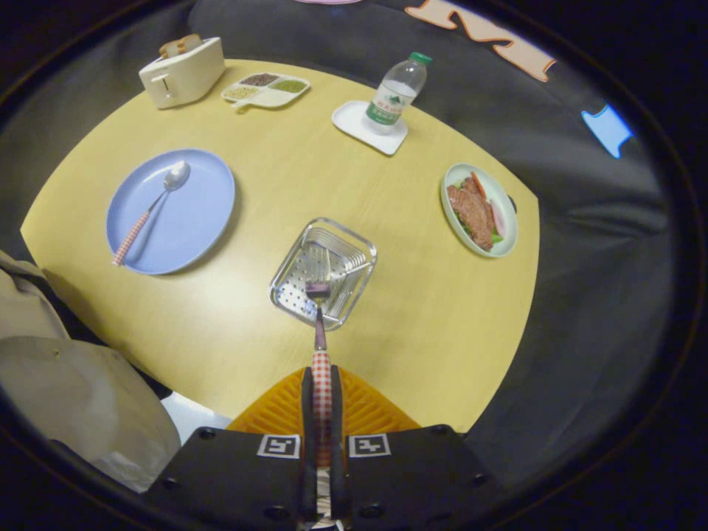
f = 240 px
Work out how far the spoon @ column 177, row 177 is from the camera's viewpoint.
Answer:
I'd estimate 10.7in.
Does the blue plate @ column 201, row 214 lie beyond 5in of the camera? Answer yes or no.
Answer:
Yes.
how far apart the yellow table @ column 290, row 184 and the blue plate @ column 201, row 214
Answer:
Around 5.4in.
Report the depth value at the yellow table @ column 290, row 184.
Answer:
It's roughly 13.0in from the lens.
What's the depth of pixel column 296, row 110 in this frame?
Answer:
About 14.5in from the camera.
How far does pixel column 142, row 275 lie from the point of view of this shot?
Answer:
Roughly 9.7in.
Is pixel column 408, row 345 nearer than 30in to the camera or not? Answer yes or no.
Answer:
Yes.
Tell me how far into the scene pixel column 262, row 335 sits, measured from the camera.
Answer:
Around 11.0in.
